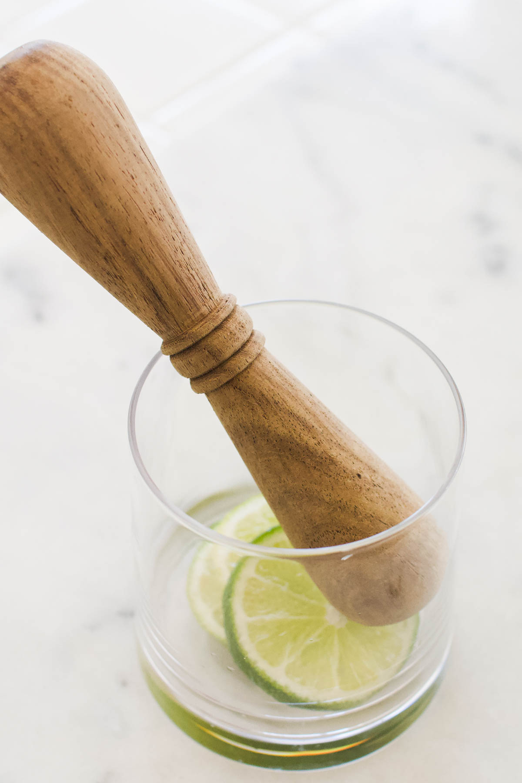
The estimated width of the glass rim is 0.077 m.
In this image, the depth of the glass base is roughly 0.326 m.
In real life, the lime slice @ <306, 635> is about 0.049 m long.
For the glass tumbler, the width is 0.086 m.
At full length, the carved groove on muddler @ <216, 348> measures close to 0.021 m.
